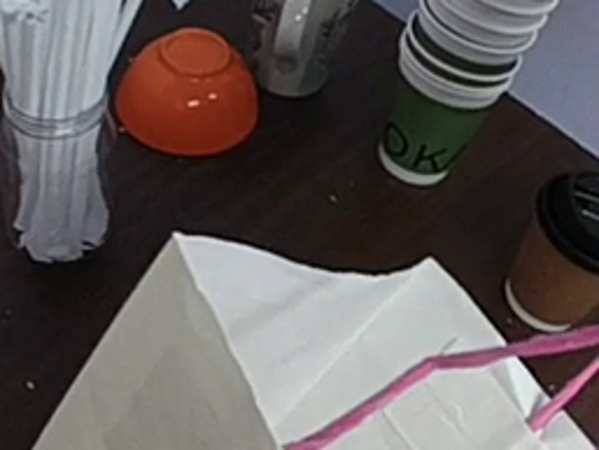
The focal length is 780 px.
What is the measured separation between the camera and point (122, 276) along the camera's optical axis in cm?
51.6

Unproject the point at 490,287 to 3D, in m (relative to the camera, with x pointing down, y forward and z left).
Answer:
(0.047, 0.573, -0.143)

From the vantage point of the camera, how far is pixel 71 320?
1.594 ft

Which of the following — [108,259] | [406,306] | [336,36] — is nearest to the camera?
[406,306]

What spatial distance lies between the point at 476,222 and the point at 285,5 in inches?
8.94

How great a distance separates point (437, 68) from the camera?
531 mm

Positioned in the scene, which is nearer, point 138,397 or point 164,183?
point 138,397

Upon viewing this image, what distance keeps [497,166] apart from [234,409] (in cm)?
54.5

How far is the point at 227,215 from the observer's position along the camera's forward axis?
1.862 feet

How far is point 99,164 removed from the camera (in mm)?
479

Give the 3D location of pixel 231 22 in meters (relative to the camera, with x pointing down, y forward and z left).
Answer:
(-0.188, 0.721, 0.067)

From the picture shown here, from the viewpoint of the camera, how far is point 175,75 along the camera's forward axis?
0.578 m

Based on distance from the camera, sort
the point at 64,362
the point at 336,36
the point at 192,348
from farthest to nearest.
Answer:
1. the point at 336,36
2. the point at 64,362
3. the point at 192,348

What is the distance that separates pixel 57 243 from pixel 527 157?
415 mm

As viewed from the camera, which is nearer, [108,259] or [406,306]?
[406,306]

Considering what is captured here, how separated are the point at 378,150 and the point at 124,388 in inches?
18.92

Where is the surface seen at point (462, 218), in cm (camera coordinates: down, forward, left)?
(-0.6, 61.6, -13.0)

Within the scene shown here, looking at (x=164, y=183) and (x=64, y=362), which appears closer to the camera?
(x=64, y=362)

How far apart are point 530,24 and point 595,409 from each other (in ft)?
0.891

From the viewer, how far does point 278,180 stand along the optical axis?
60.0cm

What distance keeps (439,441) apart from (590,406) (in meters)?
0.315

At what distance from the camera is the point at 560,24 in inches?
28.39

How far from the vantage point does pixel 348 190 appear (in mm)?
609
